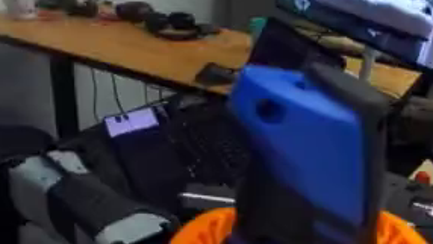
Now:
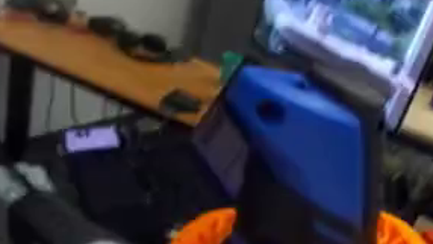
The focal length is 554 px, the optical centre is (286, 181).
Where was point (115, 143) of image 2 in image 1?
[153, 122]
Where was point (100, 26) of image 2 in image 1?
[128, 13]
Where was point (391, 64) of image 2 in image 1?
[422, 4]
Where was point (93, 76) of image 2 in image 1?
[127, 61]
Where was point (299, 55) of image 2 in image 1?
[325, 8]
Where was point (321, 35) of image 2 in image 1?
out of view
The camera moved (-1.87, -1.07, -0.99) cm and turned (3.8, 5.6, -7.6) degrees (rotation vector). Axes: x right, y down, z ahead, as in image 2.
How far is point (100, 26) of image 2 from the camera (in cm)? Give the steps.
Match in image 1: (128, 13)
Lens distortion: small
With the camera's turn undone = (128, 13) rotated by (-3.8, -5.6, 7.6) degrees = (93, 25)
Parallax in x = 93 - 100 = -7 px, too small to triangulate
Depth by eye ≈ 205.5 cm
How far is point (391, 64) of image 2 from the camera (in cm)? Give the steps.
Match in image 1: (422, 4)
Lens distortion: small
With the camera's turn undone = (422, 4) rotated by (-3.8, -5.6, 7.6) degrees = (383, 62)
Parallax in x = 383 - 391 = -8 px, too small to triangulate
Depth by eye ≈ 147.9 cm
